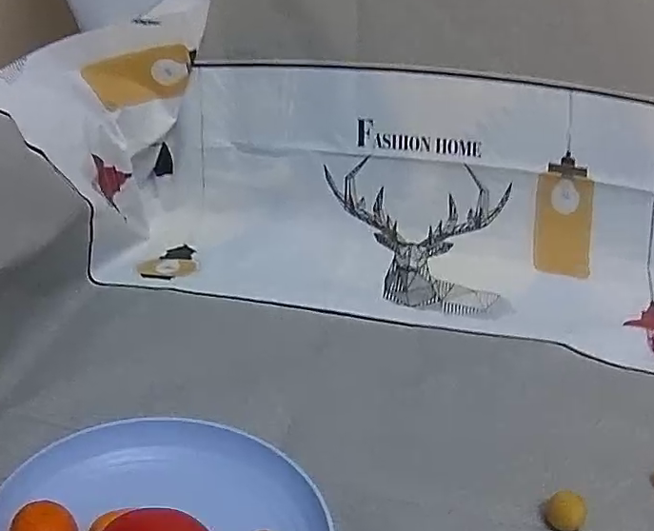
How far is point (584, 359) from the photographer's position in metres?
0.569

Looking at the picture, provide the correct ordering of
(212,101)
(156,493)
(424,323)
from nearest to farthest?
1. (156,493)
2. (424,323)
3. (212,101)

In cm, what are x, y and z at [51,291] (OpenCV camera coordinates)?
(-22.6, 1.8, 56.1)

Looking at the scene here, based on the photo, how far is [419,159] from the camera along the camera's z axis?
70.2 centimetres

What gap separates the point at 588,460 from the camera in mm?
462

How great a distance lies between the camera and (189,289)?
2.048ft

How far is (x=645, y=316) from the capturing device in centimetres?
63.0

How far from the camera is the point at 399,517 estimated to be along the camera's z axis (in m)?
0.403

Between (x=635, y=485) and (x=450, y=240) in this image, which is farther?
(x=450, y=240)

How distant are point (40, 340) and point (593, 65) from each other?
566 millimetres

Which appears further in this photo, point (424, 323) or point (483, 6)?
point (483, 6)

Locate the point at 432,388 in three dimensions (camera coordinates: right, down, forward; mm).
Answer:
(79, 88, 520)

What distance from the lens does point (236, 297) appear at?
2.031 ft

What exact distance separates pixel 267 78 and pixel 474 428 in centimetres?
40.2

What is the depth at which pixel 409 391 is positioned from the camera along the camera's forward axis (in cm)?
51.5

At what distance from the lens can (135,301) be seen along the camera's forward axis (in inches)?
23.70

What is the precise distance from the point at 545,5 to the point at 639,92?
0.392 ft

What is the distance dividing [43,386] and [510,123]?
0.488 meters

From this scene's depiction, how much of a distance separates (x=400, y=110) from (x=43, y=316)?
1.270 feet

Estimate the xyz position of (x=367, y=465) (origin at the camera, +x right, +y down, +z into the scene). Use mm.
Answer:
(28, 125, 442)

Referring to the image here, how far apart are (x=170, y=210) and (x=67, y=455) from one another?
390 millimetres

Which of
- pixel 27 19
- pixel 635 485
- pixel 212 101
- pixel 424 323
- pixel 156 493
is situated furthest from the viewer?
pixel 27 19
